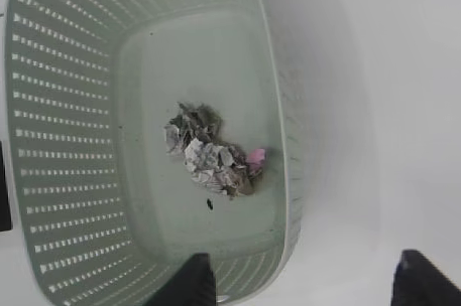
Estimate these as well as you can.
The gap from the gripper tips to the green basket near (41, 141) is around 9.6 in.
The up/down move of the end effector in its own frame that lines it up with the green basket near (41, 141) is 1.6 in down.
